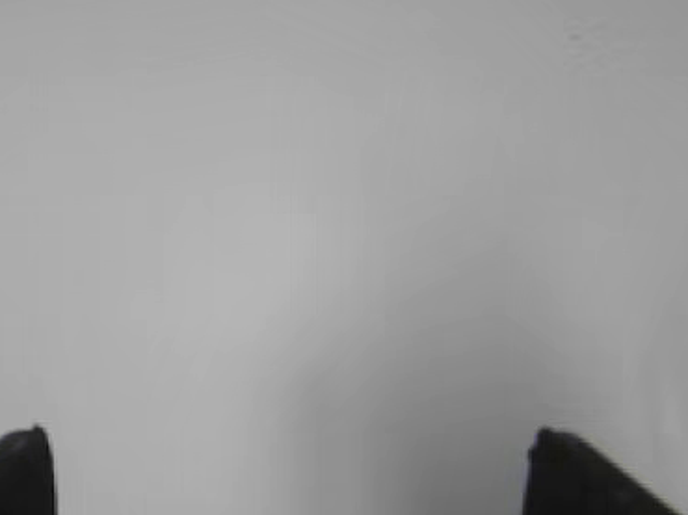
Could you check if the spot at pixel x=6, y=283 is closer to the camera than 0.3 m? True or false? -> False.
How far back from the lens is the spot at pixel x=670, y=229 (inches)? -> It's 15.2 in away.
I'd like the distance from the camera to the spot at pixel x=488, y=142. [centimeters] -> Roughly 39.1 cm.
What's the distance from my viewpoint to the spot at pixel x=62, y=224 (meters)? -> Depth: 0.388 m.
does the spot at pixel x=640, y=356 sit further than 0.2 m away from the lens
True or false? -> True.
